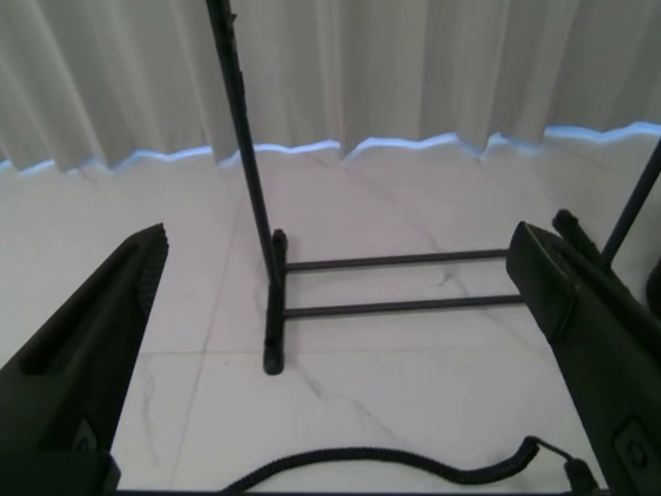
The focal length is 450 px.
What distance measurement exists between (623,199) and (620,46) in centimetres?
42.9

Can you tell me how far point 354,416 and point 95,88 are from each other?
1.222 meters

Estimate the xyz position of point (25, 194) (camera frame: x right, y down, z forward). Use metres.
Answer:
(-0.996, -0.174, 1.386)

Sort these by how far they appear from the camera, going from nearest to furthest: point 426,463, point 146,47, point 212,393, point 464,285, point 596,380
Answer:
point 596,380
point 426,463
point 212,393
point 464,285
point 146,47

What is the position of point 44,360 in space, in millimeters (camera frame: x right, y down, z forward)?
(-90, 35, 133)

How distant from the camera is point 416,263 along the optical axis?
108.0cm

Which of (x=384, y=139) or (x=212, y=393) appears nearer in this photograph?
(x=212, y=393)

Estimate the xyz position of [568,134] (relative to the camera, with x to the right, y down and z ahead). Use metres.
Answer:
(0.758, -0.363, 1.467)

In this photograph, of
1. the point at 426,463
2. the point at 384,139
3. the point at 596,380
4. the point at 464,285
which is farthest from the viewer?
the point at 384,139

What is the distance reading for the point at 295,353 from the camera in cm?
90.9

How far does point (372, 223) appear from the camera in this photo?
47.31 inches

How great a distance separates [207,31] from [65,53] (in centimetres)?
42.2

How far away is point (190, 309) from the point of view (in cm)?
100.8

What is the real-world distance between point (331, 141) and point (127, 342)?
1.371m

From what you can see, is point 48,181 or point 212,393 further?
point 48,181

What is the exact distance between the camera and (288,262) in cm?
110.9

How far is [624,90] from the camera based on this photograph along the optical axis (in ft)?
4.430

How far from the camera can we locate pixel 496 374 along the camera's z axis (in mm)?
857

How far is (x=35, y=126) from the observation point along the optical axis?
1.382 m

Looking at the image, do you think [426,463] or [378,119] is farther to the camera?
[378,119]

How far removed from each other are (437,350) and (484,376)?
0.097m

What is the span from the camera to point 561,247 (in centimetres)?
19.0

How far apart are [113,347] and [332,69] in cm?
127.3
